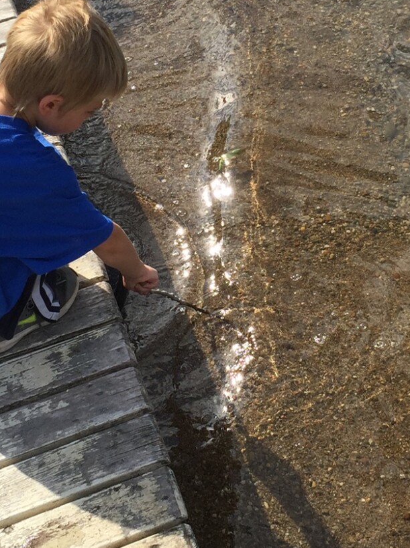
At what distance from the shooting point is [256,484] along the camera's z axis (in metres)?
3.15

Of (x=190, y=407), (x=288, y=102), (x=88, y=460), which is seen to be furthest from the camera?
(x=288, y=102)

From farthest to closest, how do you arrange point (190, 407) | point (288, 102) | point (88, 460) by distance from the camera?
point (288, 102) > point (190, 407) > point (88, 460)

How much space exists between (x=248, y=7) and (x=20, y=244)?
2517 mm

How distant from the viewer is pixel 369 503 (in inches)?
120

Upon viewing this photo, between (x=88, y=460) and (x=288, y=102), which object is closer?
(x=88, y=460)

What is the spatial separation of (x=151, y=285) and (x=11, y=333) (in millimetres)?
454

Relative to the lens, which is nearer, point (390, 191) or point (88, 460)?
point (88, 460)

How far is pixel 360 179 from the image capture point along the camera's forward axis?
3.88 meters

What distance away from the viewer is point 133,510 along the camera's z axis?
253 centimetres

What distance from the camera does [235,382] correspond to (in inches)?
133

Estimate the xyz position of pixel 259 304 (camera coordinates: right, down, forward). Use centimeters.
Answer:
(20, 11, 357)

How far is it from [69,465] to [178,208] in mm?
1539

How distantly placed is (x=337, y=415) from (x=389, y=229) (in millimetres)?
827

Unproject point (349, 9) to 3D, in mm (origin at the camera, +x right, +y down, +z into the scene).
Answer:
(699, -1279, 4562)

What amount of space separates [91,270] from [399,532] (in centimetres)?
122

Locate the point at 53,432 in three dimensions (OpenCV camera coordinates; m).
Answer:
(-0.41, 0.42, 2.70)

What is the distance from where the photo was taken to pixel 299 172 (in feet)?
12.9

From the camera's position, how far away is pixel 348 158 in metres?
3.96

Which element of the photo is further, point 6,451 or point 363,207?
point 363,207

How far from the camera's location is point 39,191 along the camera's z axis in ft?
8.29

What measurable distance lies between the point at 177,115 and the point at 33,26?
191cm

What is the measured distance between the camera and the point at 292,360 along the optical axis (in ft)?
11.2
